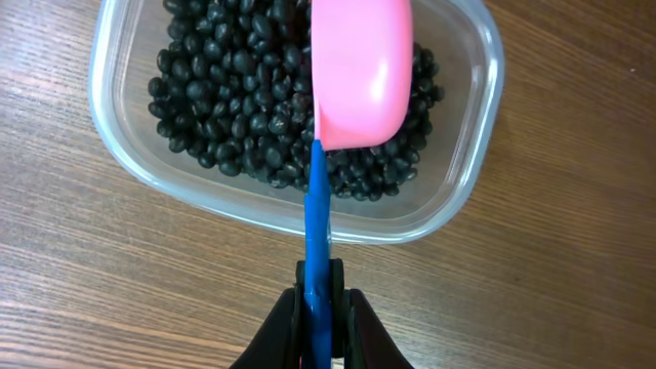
Q1. Between the spot at (262,26) and the pink scoop at (361,72), which is further from where the shot was taken? Tell me briefly.
A1. Farther: the spot at (262,26)

Q2. Guess how far the spot at (244,279) is from the lens. Tell me briefly.
A2. 21.0 cm.

Q3. So how far away from us is the spot at (87,172) in this picture? Tell me briefly.
A3. About 18.9 cm.

Q4. How far is the spot at (536,146) away from the spot at (244,279)? Tell me briefly.
A4. 21.9 cm

